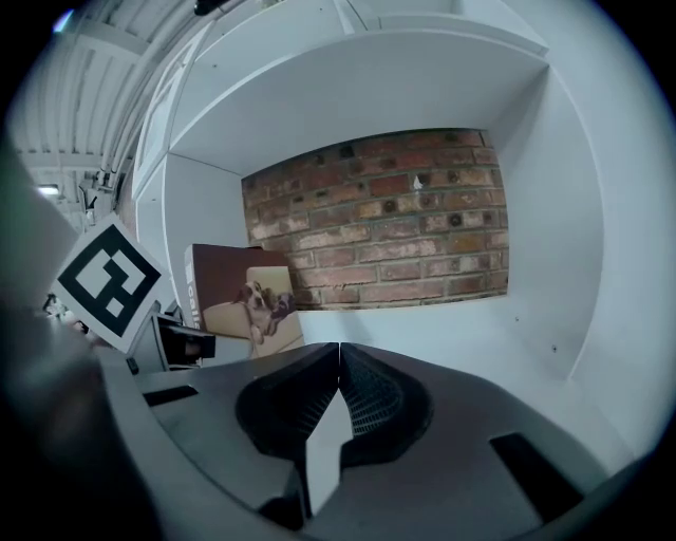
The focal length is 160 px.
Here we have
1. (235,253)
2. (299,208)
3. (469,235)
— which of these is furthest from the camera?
(299,208)

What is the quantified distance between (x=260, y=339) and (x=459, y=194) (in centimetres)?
54.5

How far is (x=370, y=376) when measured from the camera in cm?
7.2

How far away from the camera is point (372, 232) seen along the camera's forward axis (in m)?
0.427

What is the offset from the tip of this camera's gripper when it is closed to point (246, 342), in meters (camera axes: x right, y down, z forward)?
(-0.104, 0.038, 0.058)

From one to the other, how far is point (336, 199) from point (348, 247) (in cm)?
14.3

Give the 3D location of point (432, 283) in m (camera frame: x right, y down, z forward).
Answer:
(0.260, 0.047, 0.409)

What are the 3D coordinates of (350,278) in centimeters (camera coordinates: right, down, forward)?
(3.1, 3.4, 46.5)

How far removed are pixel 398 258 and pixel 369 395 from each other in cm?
39.0

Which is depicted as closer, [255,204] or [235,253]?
[235,253]

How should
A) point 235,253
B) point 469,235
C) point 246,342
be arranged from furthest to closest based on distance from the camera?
1. point 469,235
2. point 235,253
3. point 246,342

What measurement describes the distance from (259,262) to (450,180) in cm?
49.0

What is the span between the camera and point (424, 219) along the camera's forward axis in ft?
1.265

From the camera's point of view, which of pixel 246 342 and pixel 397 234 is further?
pixel 397 234

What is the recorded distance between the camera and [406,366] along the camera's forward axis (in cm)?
7.1

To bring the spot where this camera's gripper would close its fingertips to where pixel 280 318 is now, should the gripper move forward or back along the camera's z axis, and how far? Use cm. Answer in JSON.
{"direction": "forward", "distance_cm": 13.8}

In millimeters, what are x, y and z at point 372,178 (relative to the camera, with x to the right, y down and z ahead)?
(89, -242, 398)

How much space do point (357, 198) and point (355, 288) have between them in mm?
260

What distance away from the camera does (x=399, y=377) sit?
0.061 meters

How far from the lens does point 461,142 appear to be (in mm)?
313

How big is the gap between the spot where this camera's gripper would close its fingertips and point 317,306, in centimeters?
41.4

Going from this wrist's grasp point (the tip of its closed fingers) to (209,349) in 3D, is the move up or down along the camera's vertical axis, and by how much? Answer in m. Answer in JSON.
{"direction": "down", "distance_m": 0.020}

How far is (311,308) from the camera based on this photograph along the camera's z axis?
514 millimetres

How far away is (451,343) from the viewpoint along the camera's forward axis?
0.346 meters

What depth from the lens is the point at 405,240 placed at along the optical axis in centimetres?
40.8

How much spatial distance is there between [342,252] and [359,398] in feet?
1.303

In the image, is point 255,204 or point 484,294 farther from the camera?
point 255,204
